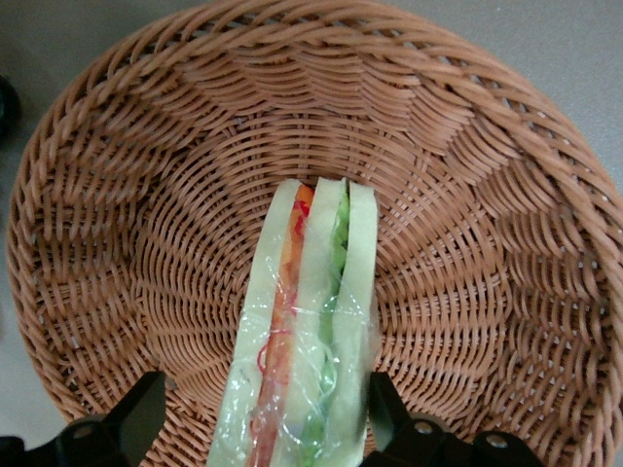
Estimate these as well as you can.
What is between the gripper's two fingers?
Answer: A wrapped sandwich
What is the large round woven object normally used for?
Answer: It is normally used for holding or carrying things such as food.
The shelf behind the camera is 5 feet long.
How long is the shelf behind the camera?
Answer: The shelf behind the camera is 5 feet long.
Compute the depth of the basket at (467,194) in camera coordinates.
Answer: about 17.7 centimetres
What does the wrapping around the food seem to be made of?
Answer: It seems to be made of clear plastic film.
